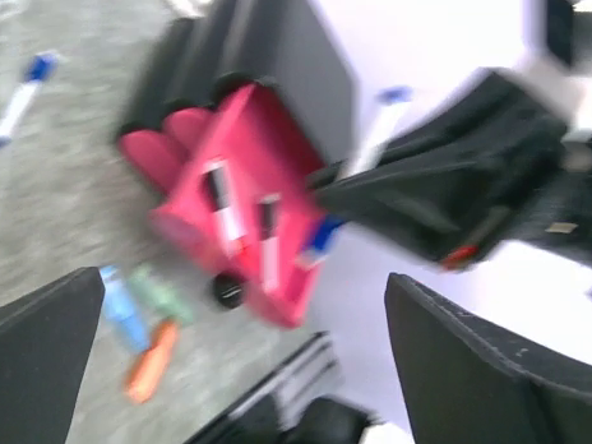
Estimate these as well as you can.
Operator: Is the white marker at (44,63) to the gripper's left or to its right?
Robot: Left.
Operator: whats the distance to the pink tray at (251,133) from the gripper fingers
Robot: 0.321 metres.
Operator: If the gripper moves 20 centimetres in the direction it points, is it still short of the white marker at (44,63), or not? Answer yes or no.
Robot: Yes.
